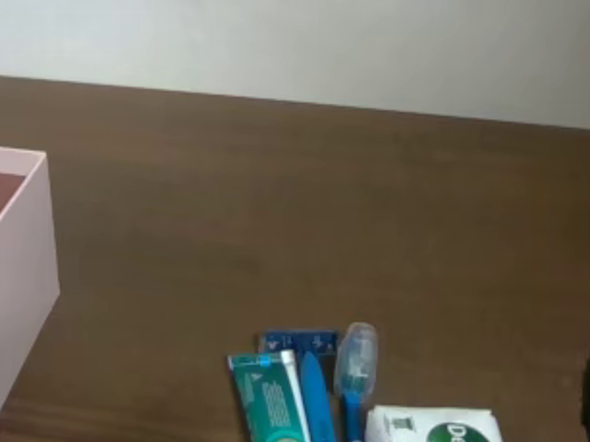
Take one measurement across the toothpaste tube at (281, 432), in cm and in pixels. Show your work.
Real size ~ 2.3 cm
Edge pixels: (251, 438), (304, 428)
Size in pixels = sqrt((304 - 251)**2 + (438 - 428)**2) = 54 px
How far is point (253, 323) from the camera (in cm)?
35.1
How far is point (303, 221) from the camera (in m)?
0.45
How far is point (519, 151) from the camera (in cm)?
57.4
